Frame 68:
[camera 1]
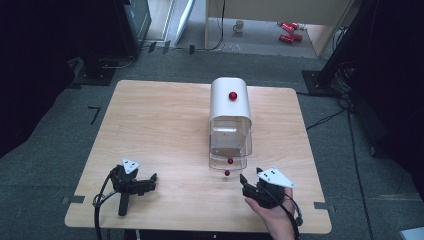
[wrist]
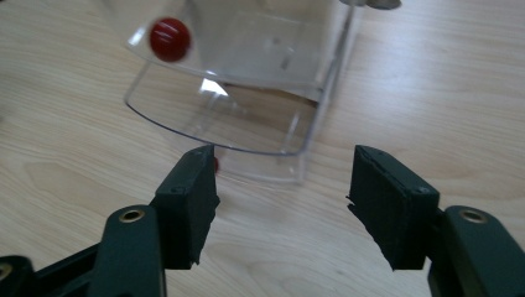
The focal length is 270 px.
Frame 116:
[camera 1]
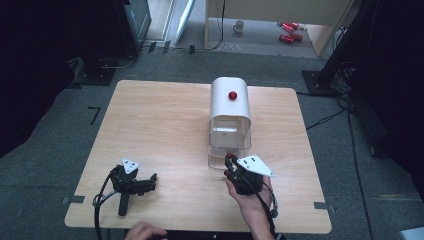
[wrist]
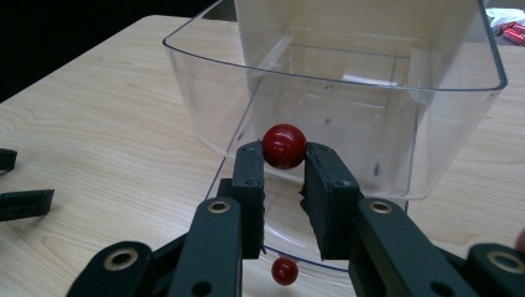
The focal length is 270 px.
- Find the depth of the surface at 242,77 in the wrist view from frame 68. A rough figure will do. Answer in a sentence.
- As far as I can tell, the surface at 242,77 in the wrist view from frame 68 is 11 inches from the camera.
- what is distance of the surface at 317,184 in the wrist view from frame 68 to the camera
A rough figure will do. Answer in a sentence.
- The photo places the surface at 317,184 in the wrist view from frame 68 at a depth of 8 inches.
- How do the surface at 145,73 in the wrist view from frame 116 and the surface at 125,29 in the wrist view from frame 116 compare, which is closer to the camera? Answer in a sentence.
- From the camera's viewpoint, the closer of the surface at 145,73 in the wrist view from frame 116 and the surface at 125,29 in the wrist view from frame 116 is the surface at 145,73 in the wrist view from frame 116.
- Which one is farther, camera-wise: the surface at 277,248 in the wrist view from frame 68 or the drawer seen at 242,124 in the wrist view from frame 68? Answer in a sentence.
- In terms of distance to the camera, between the surface at 277,248 in the wrist view from frame 68 and the drawer seen at 242,124 in the wrist view from frame 68 the larger belongs to the drawer seen at 242,124 in the wrist view from frame 68.
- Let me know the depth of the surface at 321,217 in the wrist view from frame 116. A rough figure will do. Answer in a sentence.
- The range from the camera to the surface at 321,217 in the wrist view from frame 116 is 3 inches.
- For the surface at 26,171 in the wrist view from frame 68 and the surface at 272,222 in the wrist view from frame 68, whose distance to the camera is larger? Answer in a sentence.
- Of the surface at 26,171 in the wrist view from frame 68 and the surface at 272,222 in the wrist view from frame 68, the one with the larger depth is the surface at 26,171 in the wrist view from frame 68.
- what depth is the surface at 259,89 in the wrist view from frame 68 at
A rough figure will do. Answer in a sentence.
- The z-distance from the camera to the surface at 259,89 in the wrist view from frame 68 is 10 inches.
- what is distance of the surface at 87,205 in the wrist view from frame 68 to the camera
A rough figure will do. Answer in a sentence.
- The depth of the surface at 87,205 in the wrist view from frame 68 is 8 inches.
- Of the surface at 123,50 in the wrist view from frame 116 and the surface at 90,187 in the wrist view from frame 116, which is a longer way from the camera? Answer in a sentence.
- Of the surface at 123,50 in the wrist view from frame 116 and the surface at 90,187 in the wrist view from frame 116, the one farther from the camera is the surface at 123,50 in the wrist view from frame 116.
